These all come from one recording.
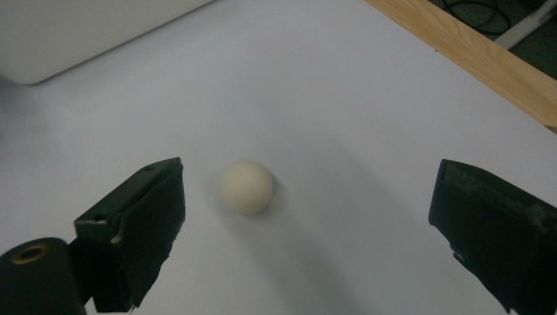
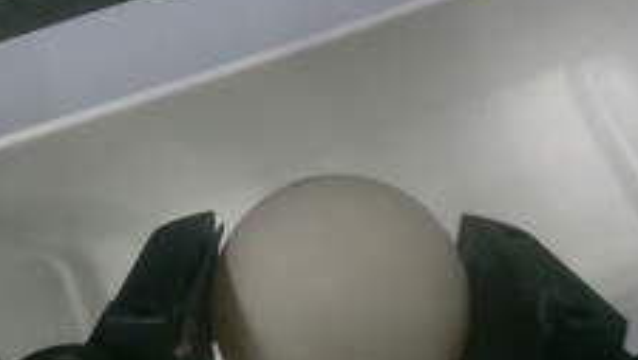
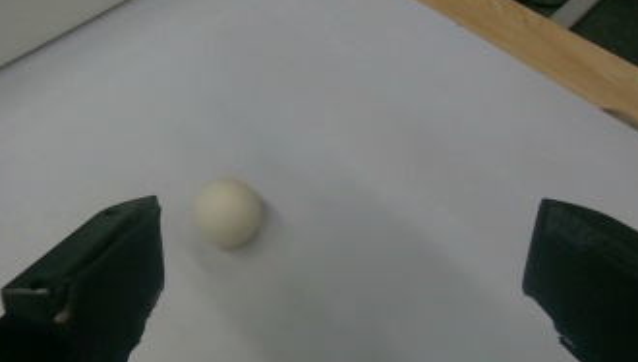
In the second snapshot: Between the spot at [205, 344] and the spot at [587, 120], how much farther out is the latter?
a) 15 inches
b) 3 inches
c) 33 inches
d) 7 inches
d) 7 inches

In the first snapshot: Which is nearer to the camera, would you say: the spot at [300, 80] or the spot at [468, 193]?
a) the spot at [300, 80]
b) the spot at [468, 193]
b) the spot at [468, 193]

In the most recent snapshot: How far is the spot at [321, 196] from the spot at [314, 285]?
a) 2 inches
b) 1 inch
a) 2 inches

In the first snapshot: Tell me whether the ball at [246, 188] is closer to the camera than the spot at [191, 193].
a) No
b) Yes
b) Yes

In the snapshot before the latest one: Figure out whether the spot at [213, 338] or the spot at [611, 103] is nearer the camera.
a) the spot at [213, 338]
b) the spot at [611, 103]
a) the spot at [213, 338]

